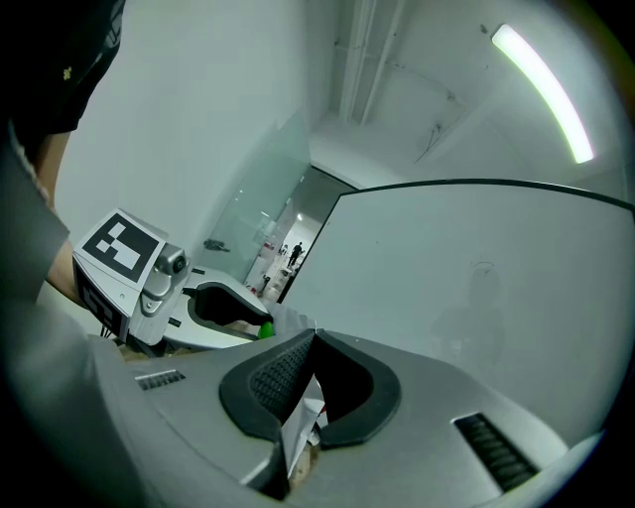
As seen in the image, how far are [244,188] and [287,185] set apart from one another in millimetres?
676

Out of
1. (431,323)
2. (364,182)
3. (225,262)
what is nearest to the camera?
(431,323)

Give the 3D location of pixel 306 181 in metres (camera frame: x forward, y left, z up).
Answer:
(2.036, 0.172, 1.027)

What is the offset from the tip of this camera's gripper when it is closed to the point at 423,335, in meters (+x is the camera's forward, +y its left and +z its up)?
(0.161, -0.240, -0.133)

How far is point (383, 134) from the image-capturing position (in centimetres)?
188.1

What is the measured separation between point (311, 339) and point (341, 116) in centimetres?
282.2

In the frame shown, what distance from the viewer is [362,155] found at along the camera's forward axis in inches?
72.26

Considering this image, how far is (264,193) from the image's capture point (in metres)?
1.28

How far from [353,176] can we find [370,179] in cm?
23.0

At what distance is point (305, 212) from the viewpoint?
2900 mm

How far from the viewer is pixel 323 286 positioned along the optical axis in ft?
2.00

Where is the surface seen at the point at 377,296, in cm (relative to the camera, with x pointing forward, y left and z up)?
(40.7, -17.2, -12.7)

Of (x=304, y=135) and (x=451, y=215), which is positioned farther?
(x=304, y=135)

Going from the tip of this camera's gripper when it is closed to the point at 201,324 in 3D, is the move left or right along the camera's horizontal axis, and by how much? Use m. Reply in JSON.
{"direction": "left", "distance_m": 0.093}

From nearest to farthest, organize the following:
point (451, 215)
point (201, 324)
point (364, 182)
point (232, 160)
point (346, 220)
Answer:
point (201, 324) < point (451, 215) < point (346, 220) < point (232, 160) < point (364, 182)

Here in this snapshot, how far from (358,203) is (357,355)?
0.70m

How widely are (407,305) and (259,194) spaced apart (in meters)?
1.32

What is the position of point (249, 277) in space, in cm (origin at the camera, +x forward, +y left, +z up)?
(201.7, 97.9, -35.8)

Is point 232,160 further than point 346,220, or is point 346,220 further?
point 232,160

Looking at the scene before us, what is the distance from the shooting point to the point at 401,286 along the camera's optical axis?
36.6cm

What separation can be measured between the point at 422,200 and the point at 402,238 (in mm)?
149

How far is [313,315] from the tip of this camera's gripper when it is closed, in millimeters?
511

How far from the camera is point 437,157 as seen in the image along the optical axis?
5.585ft

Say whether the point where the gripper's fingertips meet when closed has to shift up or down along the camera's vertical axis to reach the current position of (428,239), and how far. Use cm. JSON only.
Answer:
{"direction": "up", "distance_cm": 8.8}

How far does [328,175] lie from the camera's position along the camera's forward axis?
1.82 m

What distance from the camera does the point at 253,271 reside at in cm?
209.4

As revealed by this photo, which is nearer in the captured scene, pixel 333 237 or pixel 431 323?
pixel 431 323
